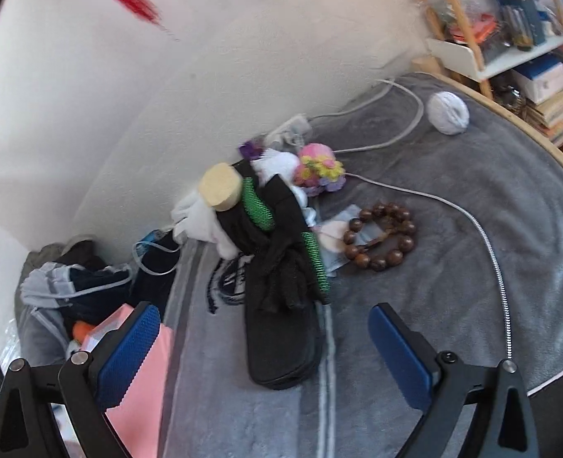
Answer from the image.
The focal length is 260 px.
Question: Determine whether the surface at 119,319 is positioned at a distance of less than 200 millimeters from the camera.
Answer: No.

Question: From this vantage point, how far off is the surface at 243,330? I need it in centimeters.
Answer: 37.3

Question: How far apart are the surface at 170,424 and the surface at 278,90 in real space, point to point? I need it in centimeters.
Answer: 78.6

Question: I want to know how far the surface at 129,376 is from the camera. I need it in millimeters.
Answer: 72

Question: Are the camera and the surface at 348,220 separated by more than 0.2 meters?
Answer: Yes.

